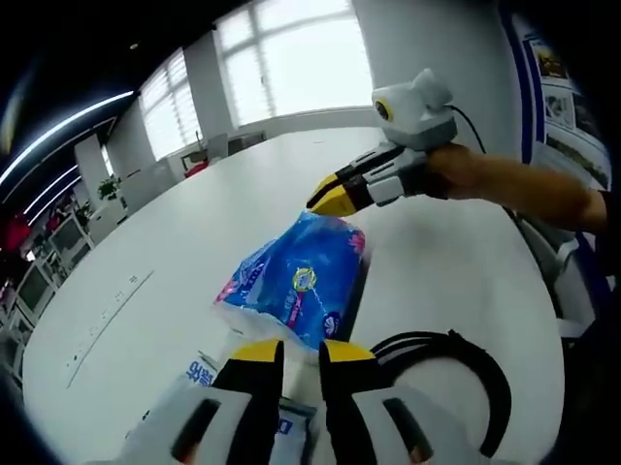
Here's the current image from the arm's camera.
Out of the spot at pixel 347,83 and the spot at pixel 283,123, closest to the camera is the spot at pixel 347,83.
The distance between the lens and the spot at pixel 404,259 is 0.21 m.
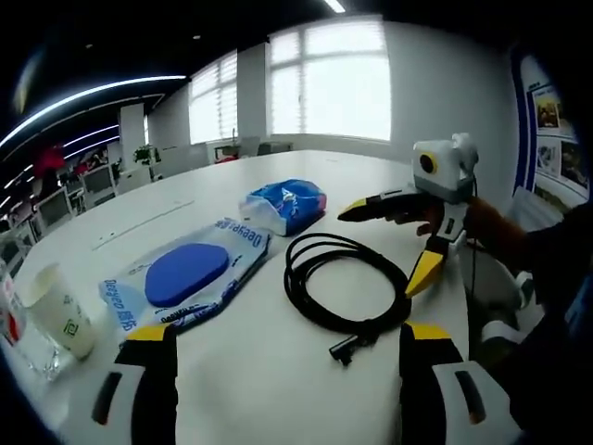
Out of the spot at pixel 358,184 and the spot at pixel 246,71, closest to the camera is the spot at pixel 358,184.
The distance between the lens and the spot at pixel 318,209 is 0.34 m.
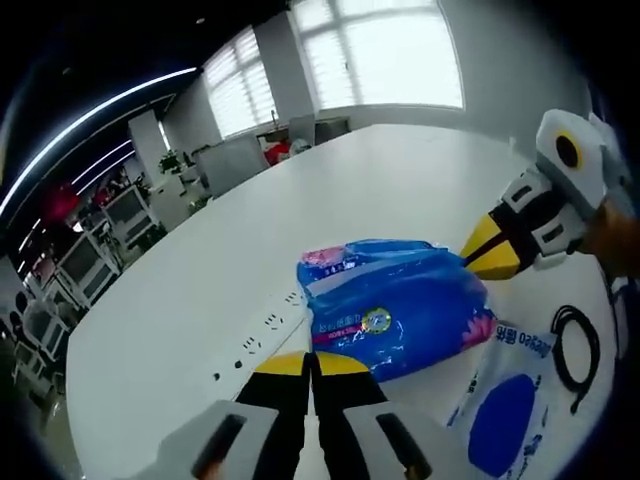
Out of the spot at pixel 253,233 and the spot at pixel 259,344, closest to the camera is the spot at pixel 259,344.
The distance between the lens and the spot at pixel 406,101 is 1.54 m.
